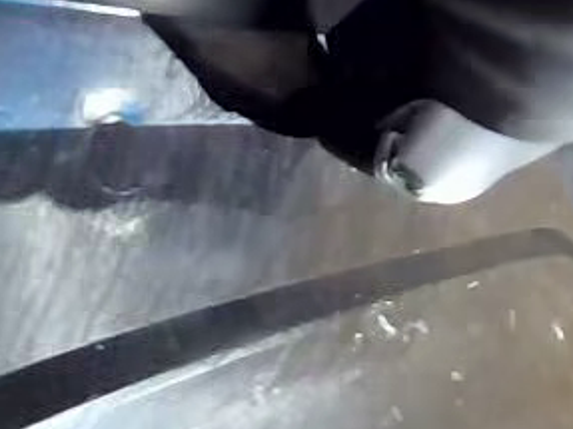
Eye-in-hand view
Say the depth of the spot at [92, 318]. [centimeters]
approximately 8.0 centimeters
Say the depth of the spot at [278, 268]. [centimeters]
approximately 11.4 centimeters
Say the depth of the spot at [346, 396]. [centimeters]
approximately 9.9 centimeters
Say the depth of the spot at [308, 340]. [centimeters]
approximately 10.0 centimeters
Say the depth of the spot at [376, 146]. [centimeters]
approximately 15.2 centimeters
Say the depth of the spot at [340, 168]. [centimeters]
approximately 16.1 centimeters
